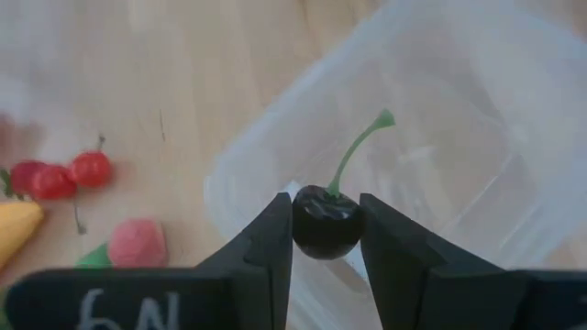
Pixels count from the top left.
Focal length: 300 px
Of the point at (443,91) and the dark cherry at (326,220), the one farther from the camera is the point at (443,91).
The actual distance between the point at (113,258) and the dark cherry at (326,220) is close to 139 mm.
Comparing the point at (549,137) and the point at (124,74), the more distant object is the point at (124,74).
Looking through the camera, the point at (24,31) is about 261 mm away.
Taking depth into account, the point at (443,91) and the point at (429,114) are 19 mm apart.
